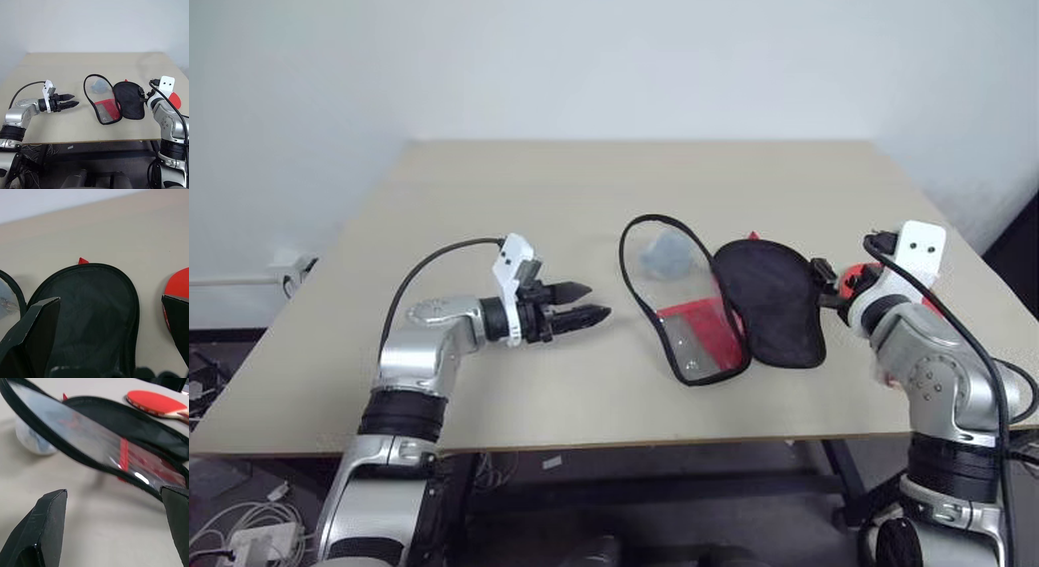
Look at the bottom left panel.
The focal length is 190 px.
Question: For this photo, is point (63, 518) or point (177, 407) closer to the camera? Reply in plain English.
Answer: Comparing how far point (63, 518) and point (177, 407) are from the camera, the nearer is point (63, 518).

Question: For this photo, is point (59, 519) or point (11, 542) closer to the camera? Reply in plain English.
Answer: Comparing how far point (59, 519) and point (11, 542) are from the camera, the nearer is point (11, 542).

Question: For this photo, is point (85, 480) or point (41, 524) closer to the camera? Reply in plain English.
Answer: Comparing how far point (85, 480) and point (41, 524) are from the camera, the nearer is point (41, 524).

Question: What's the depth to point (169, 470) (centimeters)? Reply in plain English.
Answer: In camera coordinates, point (169, 470) has a depth of 24.7 cm.

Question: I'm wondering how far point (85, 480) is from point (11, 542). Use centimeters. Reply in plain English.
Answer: The Euclidean distance from point (11, 542) to point (85, 480) measures 15.3 cm.

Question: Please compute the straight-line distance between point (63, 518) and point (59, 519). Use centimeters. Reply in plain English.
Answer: The segment joining point (63, 518) and point (59, 519) has a length of 0.8 cm.

